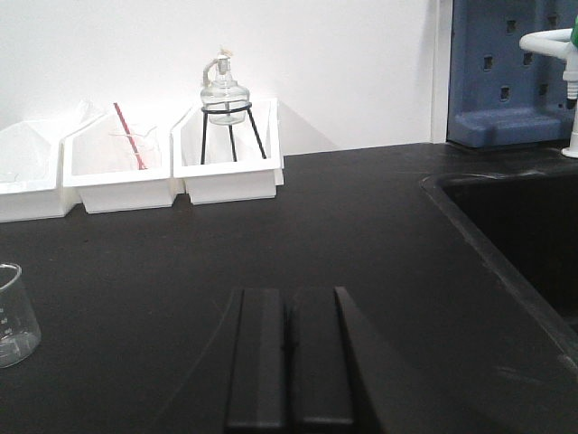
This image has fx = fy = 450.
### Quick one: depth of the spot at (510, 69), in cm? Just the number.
78.5

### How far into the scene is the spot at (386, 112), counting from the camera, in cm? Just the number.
83.7

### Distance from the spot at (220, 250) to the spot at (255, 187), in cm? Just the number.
15.1

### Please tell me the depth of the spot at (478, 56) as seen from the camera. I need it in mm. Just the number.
772

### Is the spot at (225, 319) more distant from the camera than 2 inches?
yes

